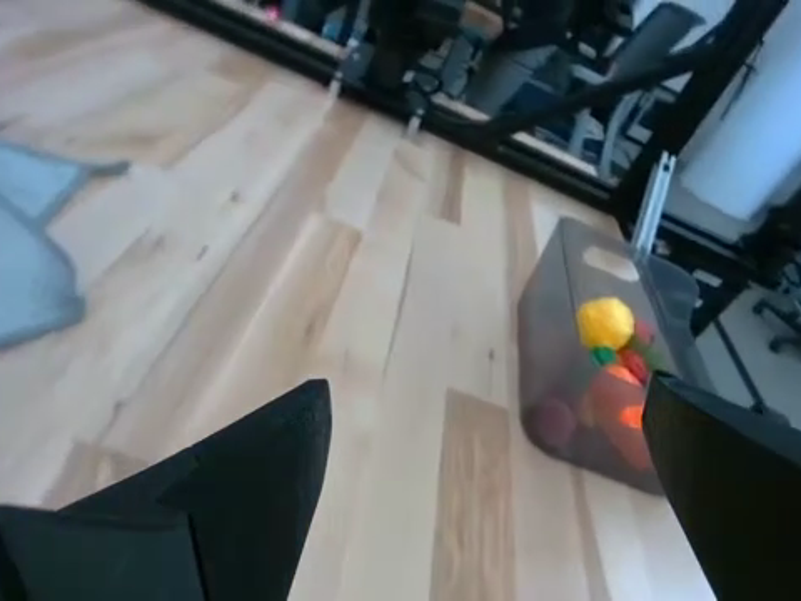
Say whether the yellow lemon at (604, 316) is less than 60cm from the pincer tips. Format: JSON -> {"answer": true}
